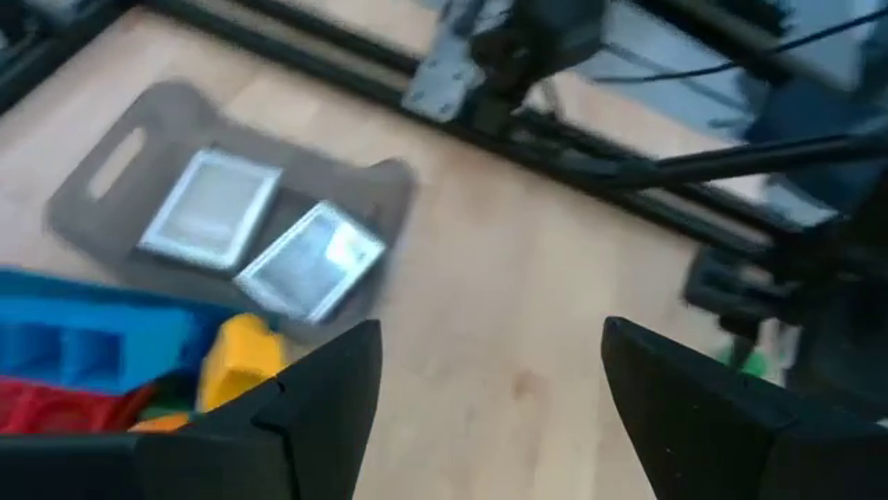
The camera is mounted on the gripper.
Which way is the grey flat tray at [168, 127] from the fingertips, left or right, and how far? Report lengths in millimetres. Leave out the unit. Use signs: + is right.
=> -218
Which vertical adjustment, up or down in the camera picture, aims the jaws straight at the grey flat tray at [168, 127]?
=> up
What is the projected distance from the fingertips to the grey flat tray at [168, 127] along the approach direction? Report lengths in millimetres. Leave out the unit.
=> 245
